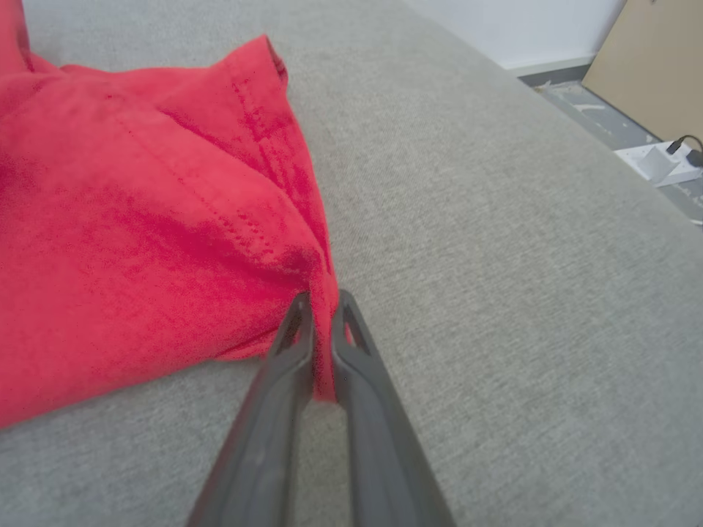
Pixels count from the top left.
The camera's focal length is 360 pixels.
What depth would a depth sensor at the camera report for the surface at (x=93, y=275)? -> Estimated at 9.9 centimeters.
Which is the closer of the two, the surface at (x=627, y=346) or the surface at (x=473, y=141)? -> That would be the surface at (x=627, y=346).
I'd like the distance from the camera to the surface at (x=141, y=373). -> Depth: 9.4 centimeters.
